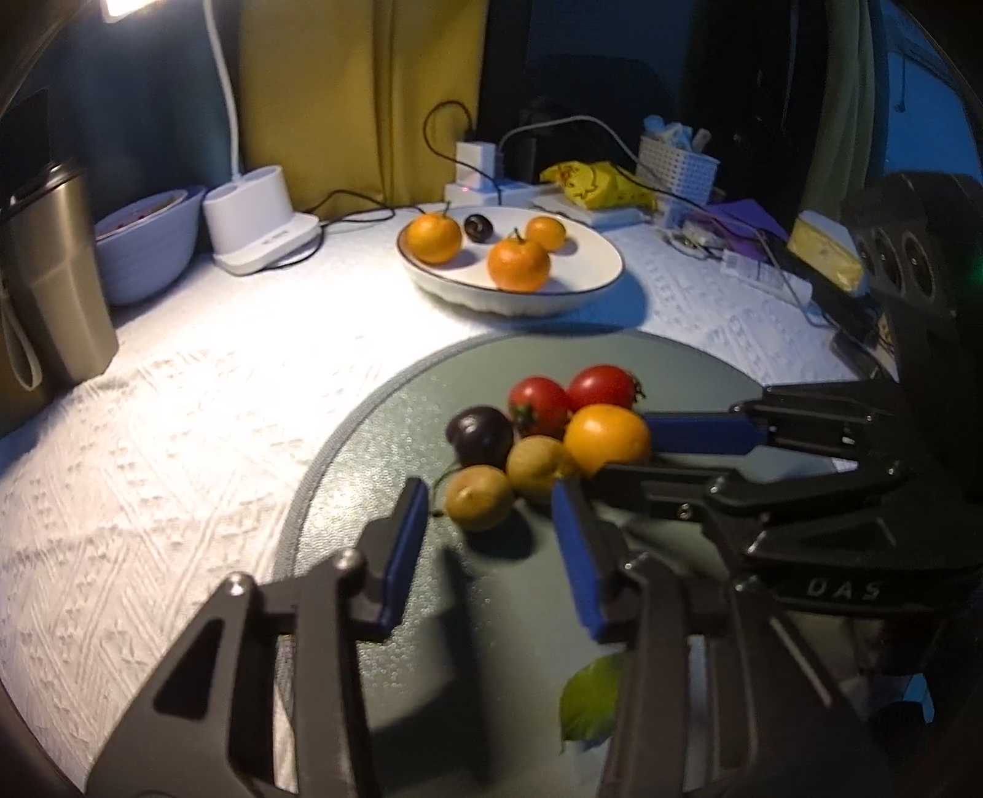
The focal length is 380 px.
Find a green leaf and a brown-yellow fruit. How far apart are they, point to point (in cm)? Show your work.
Green leaf: pixel (590, 700), depth ≈ 8.8 cm
Brown-yellow fruit: pixel (480, 496), depth ≈ 12.5 cm
Gap in the image plane ≈ 7.2 cm
Depth gap = 12.5 - 8.8 = 3.7 cm
Total distance = √(gap in the image plane² + depth gap²) = √(7.2² + 3.7²) = 8.1 cm
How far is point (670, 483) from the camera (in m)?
0.112
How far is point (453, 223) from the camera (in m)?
0.267
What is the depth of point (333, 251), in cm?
31.1
